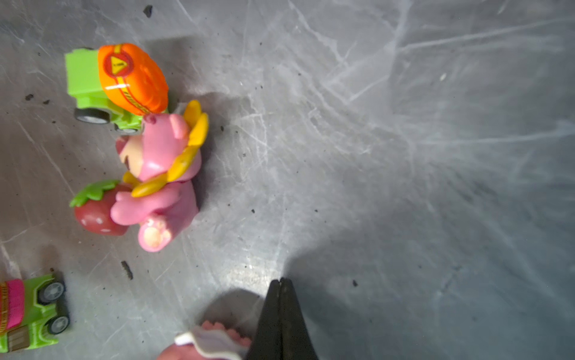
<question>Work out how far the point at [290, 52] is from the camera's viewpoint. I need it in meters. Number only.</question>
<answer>0.102</answer>
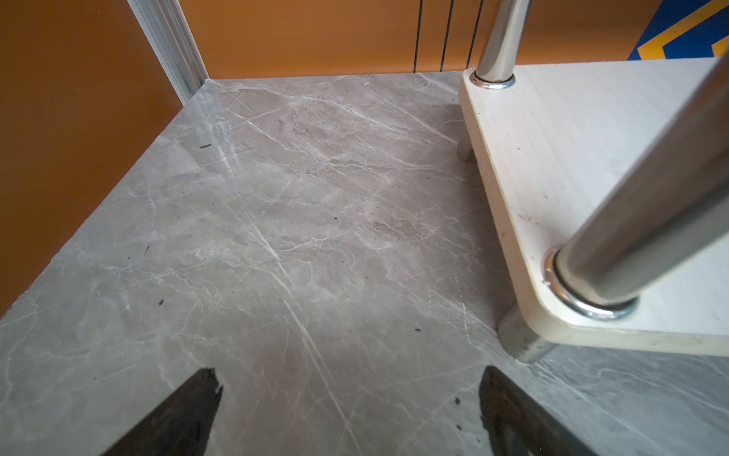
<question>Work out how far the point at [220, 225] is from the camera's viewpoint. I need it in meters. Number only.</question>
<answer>0.221</answer>
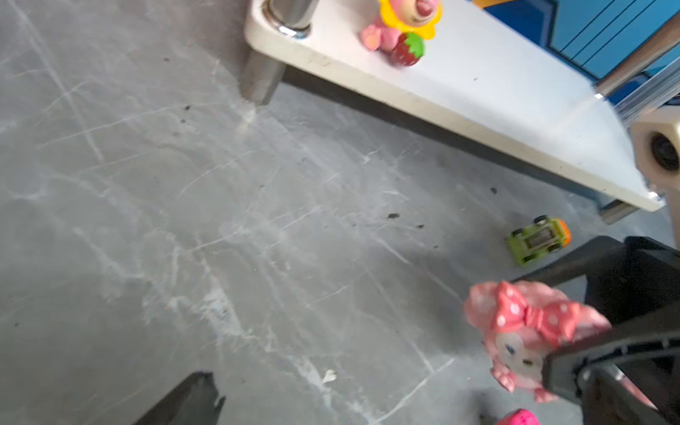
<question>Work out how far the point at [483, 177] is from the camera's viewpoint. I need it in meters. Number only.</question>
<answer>0.368</answer>
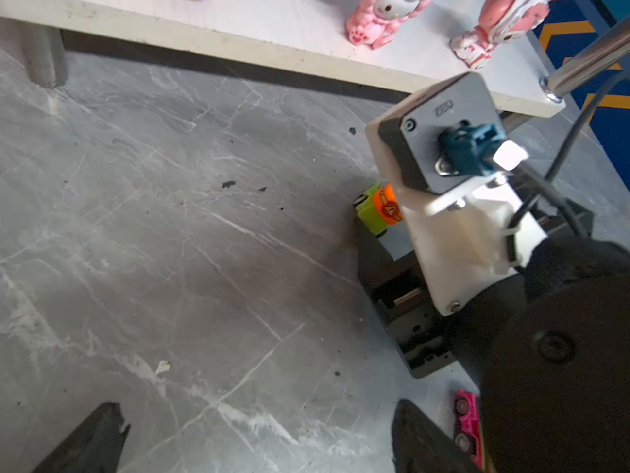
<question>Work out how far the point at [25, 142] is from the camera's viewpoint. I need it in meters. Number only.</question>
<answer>0.160</answer>
